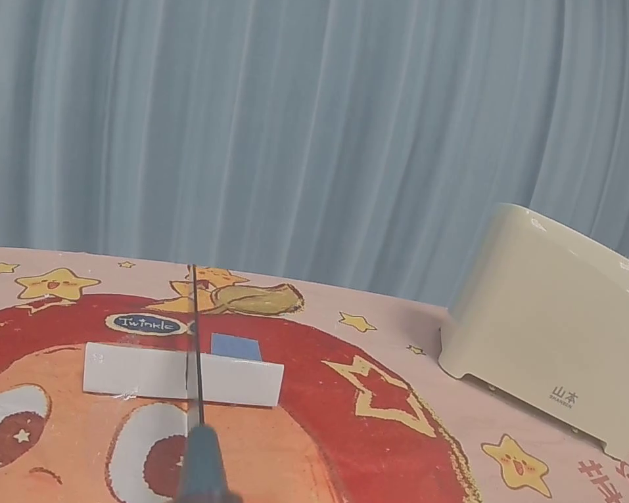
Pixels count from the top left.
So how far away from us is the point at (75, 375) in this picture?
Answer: 16cm
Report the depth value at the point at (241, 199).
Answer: 88cm
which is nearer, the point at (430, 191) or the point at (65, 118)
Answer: the point at (65, 118)
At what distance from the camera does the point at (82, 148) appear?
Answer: 72cm
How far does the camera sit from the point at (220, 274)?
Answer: 39cm
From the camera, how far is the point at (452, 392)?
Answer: 28cm
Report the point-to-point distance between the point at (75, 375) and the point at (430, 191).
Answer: 103cm
